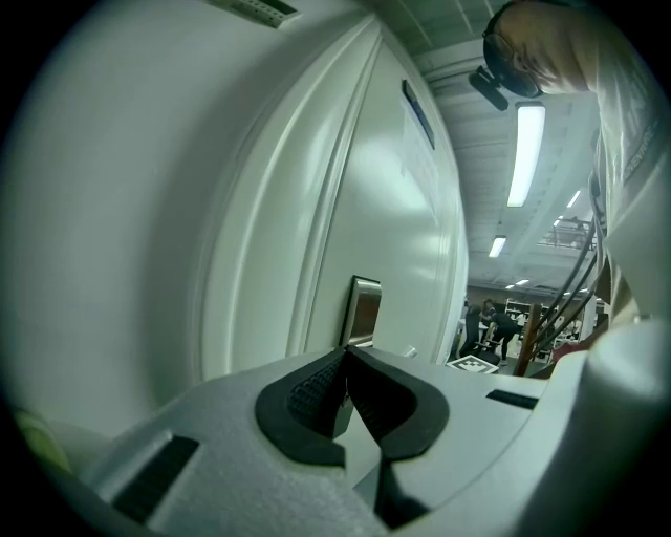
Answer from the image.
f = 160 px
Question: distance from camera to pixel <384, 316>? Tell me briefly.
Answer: Approximately 29.9 centimetres.

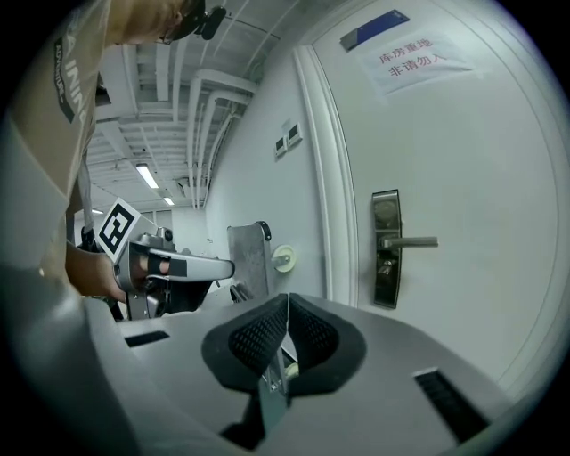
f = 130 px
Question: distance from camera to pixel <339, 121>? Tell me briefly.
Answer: Approximately 37.6 centimetres.

